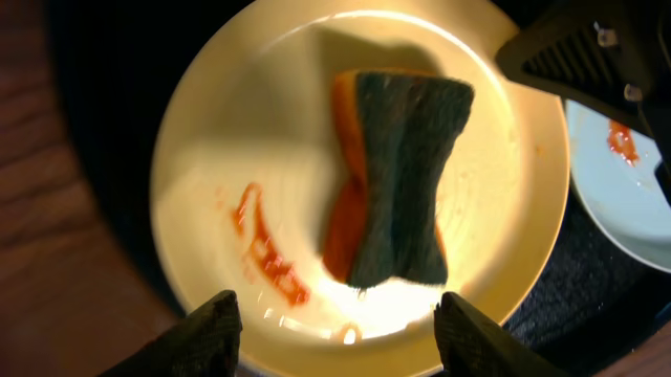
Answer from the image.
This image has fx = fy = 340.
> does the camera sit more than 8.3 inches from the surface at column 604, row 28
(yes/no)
no
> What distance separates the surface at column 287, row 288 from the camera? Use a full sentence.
The surface at column 287, row 288 sits 0.16 meters from the camera.
